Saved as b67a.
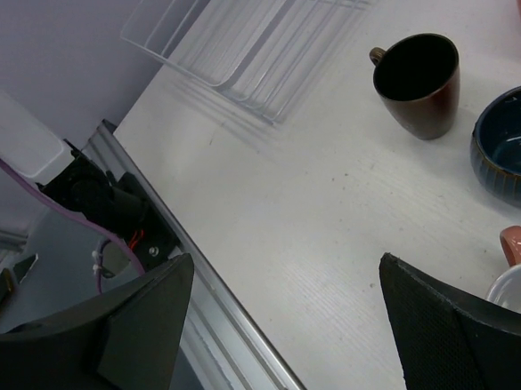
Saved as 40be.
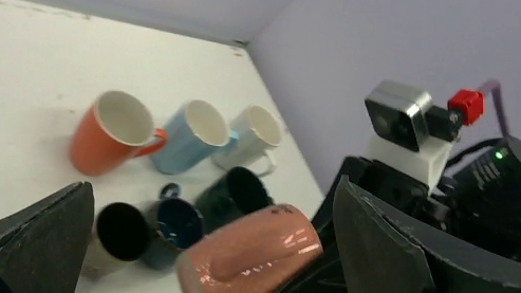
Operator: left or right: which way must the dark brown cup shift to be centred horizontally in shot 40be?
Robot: right
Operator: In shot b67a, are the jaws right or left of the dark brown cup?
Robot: left
